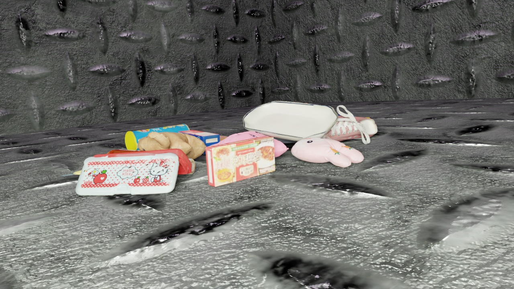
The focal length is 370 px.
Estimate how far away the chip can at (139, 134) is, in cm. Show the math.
Opposite edges: (124, 137), (189, 129)
Real size across the line of sight ≈ 22.0 cm
Size in the image = √((189 − 124)² + (137 − 129)²) = 65 px
Depth = focal length × real size ÷ size in the image = 370 × 22.0 ÷ 65 = 125.2 cm
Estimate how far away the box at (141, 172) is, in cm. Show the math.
Opposite edges: (80, 172), (194, 170)
Real size across the line of sight ≈ 22.5 cm
Size in the image = √((194 − 80)² + (172 − 170)²) = 114 px
Depth = focal length × real size ÷ size in the image = 370 × 22.5 ÷ 114 = 73.0 cm
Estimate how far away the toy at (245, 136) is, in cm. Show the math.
Opposite edges: (228, 136), (288, 149)
Real size across the line of sight ≈ 14.7 cm
Size in the image = √((288 − 228)² + (149 − 136)²) = 61 px
Depth = focal length × real size ÷ size in the image = 370 × 14.7 ÷ 61 = 89.2 cm
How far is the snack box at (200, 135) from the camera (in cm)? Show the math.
Opposite edges: (178, 131), (220, 138)
Real size across the line of sight ≈ 12.8 cm
Size in the image = √((220 − 178)² + (138 − 131)²) = 43 px
Depth = focal length × real size ÷ size in the image = 370 × 12.8 ÷ 43 = 110.1 cm
